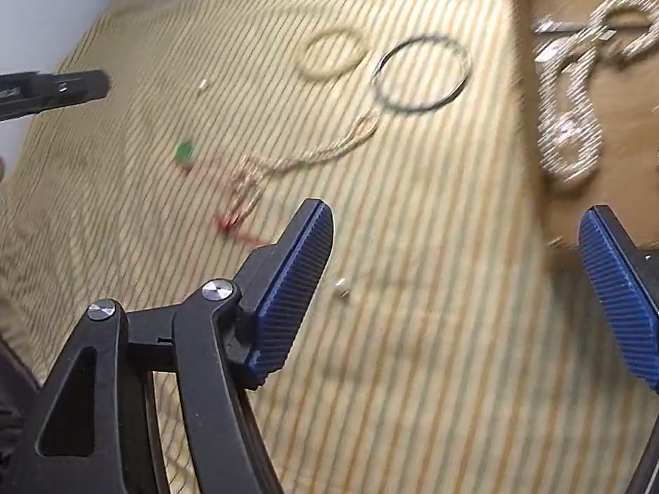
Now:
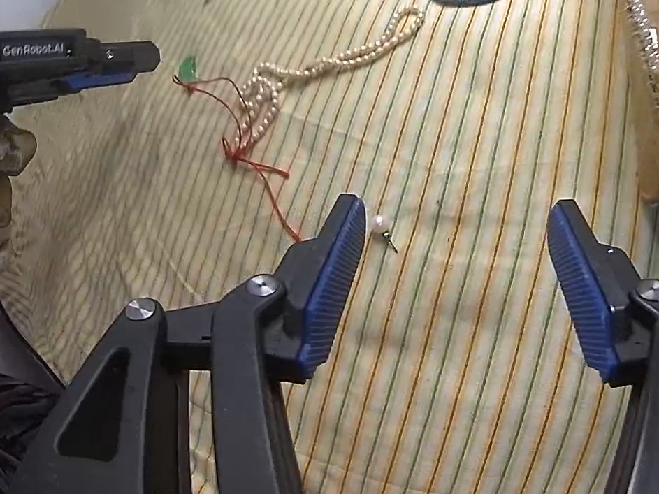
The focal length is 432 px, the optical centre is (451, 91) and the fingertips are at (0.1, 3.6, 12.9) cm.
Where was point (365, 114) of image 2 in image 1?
[330, 200]
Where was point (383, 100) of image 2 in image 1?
[345, 189]
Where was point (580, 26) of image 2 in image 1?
[503, 129]
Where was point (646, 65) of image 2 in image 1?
[545, 166]
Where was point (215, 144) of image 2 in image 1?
[209, 218]
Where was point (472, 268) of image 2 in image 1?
[411, 320]
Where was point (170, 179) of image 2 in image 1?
[170, 244]
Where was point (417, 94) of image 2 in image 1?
[371, 185]
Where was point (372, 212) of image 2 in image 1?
[334, 274]
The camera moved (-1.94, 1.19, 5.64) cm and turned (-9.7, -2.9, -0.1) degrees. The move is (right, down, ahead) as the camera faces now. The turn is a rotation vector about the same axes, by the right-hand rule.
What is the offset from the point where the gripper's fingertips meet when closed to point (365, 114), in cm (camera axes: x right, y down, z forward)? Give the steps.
Match in image 1: (330, 200)
Lens distortion: too large to triangulate
Depth by eye: about 21.1 cm
Right of the camera = (x - centre x) * depth / focal length = (365 - 451) * 21.1 / 432 = -4.2 cm
Down from the camera = (y - centre y) * depth / focal length = (114 - 91) * 21.1 / 432 = 1.1 cm
From the fingertips = (right, down, depth) - fingertips = (-4.2, 1.1, 21.1) - (0.1, 3.6, 12.9) = (-4.3, -2.5, 8.2) cm
Is that point where the fingertips would close? no
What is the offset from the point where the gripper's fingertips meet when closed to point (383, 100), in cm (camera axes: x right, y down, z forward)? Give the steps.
Match in image 1: (345, 189)
Lens distortion: too large to triangulate
Depth by eye: about 21.3 cm
Right of the camera = (x - centre x) * depth / focal length = (383 - 451) * 21.3 / 432 = -3.4 cm
Down from the camera = (y - centre y) * depth / focal length = (100 - 91) * 21.3 / 432 = 0.4 cm
From the fingertips = (right, down, depth) - fingertips = (-3.4, 0.4, 21.3) - (0.1, 3.6, 12.9) = (-3.5, -3.2, 8.4) cm
Is that point where the fingertips would close? no
